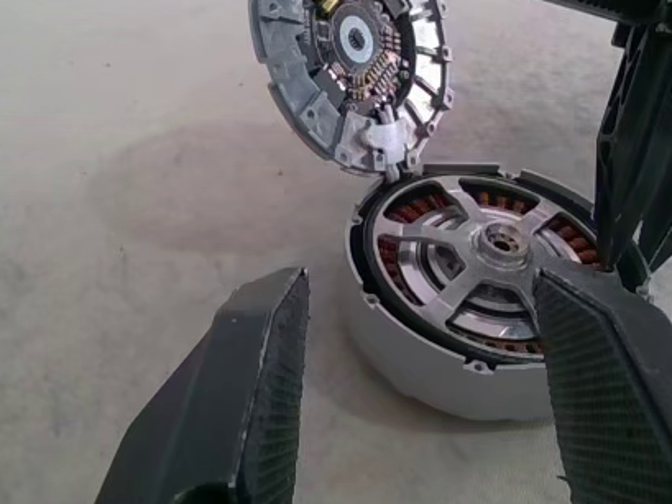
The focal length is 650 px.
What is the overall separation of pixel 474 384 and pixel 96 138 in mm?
177

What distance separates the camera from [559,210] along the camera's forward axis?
20.2cm

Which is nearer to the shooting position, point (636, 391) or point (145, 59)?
point (636, 391)

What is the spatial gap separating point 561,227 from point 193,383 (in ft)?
0.515

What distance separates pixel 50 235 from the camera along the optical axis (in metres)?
0.212

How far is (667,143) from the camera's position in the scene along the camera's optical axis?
0.181 metres

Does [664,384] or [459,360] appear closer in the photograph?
[664,384]

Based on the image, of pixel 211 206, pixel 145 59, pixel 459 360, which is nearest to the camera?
pixel 459 360

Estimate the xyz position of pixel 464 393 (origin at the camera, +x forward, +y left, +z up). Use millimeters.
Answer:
(160, -32, -35)

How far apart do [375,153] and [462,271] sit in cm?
4.6

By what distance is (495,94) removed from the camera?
0.313m

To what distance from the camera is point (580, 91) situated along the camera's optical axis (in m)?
0.326

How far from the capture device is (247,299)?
0.088 metres

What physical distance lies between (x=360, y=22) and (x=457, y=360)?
0.103 m

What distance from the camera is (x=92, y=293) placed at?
0.194 meters

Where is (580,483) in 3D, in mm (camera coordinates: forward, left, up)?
(82, -31, -30)

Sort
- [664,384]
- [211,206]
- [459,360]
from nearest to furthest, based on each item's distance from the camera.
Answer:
[664,384] → [459,360] → [211,206]

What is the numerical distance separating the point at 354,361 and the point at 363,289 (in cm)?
2.2

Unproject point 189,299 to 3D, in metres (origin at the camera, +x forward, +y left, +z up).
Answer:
(0.196, 0.043, -0.014)

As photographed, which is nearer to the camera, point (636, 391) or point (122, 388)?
point (636, 391)

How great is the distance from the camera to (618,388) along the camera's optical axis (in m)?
0.070

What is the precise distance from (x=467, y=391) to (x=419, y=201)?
0.066 m

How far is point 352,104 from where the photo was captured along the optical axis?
7.58 inches
